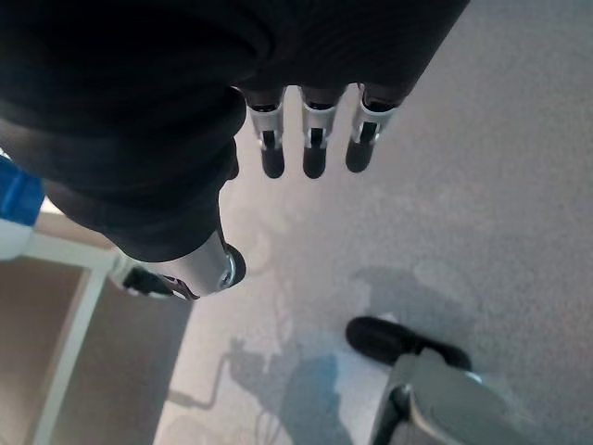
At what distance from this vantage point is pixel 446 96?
1.840 feet

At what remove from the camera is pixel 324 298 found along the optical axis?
54.6 cm

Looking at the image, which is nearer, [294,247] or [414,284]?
[414,284]

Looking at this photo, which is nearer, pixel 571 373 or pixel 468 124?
pixel 571 373

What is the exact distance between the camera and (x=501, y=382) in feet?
1.401

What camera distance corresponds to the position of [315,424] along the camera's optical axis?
0.497 meters

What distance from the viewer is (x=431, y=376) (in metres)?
0.319

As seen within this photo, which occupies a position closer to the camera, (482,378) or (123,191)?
(123,191)

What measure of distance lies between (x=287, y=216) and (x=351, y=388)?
1.120 ft

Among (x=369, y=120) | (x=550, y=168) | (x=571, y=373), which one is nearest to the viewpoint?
(x=369, y=120)

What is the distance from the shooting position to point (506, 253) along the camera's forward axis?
46.5 cm

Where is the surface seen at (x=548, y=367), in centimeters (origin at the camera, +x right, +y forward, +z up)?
(38.1, 41.2, -18.7)

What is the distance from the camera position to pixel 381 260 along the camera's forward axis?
1.736 feet

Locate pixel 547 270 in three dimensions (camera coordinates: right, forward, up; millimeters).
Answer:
(401, 441, -52)

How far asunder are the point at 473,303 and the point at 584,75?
0.431 meters

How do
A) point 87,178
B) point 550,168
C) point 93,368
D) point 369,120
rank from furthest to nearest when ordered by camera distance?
point 93,368
point 550,168
point 369,120
point 87,178

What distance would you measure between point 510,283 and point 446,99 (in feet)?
1.156

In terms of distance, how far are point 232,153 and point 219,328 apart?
0.580m

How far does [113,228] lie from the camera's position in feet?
0.247

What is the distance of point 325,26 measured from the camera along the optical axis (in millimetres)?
53

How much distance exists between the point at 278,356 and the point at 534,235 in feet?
1.542

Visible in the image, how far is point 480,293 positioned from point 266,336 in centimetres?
37.4

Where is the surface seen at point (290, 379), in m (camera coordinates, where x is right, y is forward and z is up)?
(0.016, 0.529, -0.260)
